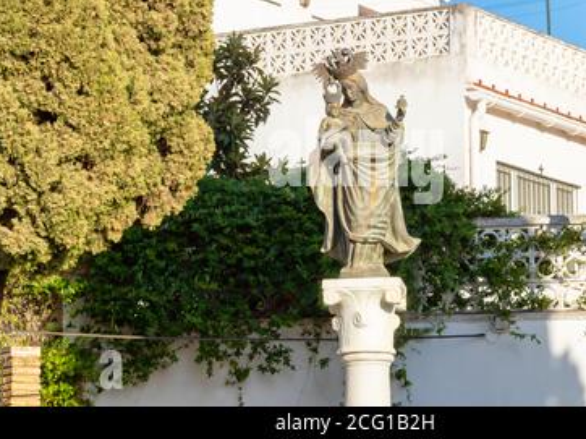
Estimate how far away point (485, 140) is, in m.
24.188
